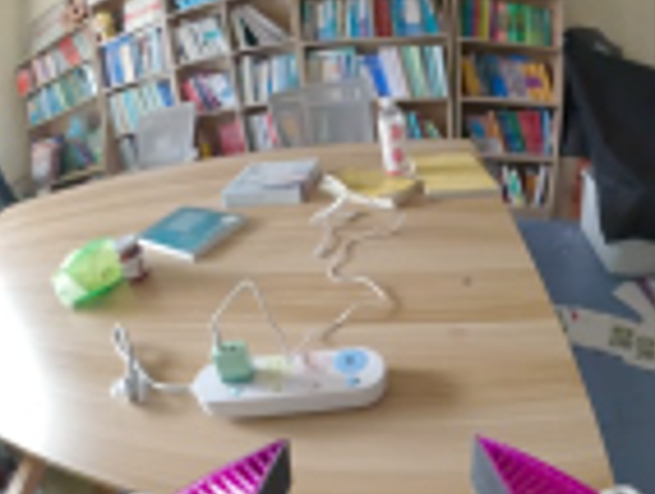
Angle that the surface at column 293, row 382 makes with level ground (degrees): 2
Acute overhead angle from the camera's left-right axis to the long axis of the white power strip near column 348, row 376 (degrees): 1
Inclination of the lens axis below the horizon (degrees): 30
